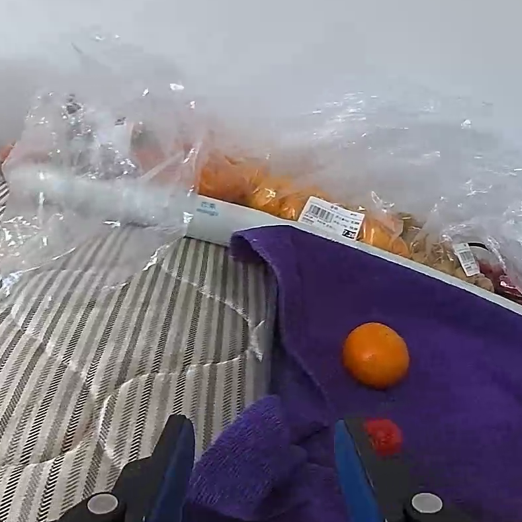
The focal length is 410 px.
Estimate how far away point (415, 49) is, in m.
0.357
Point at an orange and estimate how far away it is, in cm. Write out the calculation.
Pixel: (375, 354)
Opposite edges: (351, 331), (400, 380)
Apparent size = √((400 - 351)² + (380 - 331)²) = 69 px
Physical size ≈ 4.1 cm
Distance from the camera = focal length · physical size / apparent size = 410 · 4.1 / 69 = 24.4 cm
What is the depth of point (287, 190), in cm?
38.7
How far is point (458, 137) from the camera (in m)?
0.401
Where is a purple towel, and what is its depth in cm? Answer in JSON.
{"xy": [485, 440], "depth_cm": 22.9}
